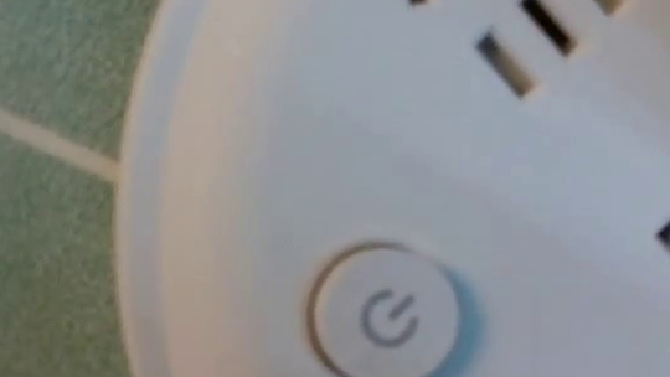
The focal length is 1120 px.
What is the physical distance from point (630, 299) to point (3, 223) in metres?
0.075

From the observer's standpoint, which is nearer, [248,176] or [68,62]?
[248,176]

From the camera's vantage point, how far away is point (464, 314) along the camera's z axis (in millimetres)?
120

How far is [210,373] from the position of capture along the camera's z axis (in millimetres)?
116

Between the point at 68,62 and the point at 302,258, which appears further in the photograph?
the point at 68,62

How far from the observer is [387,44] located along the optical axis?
11.7cm

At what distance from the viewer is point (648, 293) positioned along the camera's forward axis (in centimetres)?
12.4

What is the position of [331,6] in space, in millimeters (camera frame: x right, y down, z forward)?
(0, -18, 115)

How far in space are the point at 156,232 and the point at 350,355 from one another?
0.024m

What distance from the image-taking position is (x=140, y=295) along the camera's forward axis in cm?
11.7

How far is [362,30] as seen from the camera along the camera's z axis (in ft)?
0.381

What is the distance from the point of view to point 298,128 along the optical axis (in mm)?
115

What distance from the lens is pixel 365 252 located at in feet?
0.380

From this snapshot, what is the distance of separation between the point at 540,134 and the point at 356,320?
0.027 m

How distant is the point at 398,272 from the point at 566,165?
0.021 m

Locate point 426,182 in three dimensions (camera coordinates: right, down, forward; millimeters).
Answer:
(9, -1, 118)

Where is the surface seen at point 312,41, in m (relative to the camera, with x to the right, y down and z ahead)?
(-0.002, -0.015, 0.115)

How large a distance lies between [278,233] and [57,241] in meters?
0.039

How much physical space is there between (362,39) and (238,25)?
1.3cm

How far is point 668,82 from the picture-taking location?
123 mm
